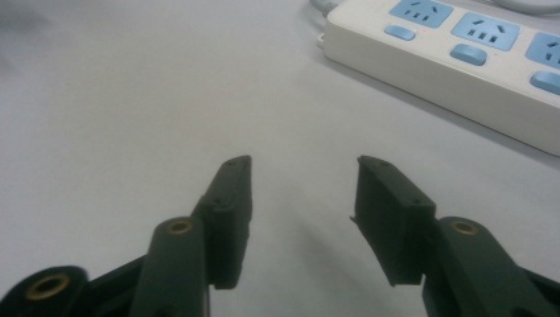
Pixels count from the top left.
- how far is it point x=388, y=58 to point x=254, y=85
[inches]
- ~3.5 in.
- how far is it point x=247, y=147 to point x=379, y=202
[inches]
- ~3.9 in.
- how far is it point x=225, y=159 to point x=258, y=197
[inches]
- ~1.2 in.
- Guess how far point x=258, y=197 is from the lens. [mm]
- ~148 mm.
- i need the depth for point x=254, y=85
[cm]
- ~19.8 cm.
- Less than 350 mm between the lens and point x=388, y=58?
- Yes.
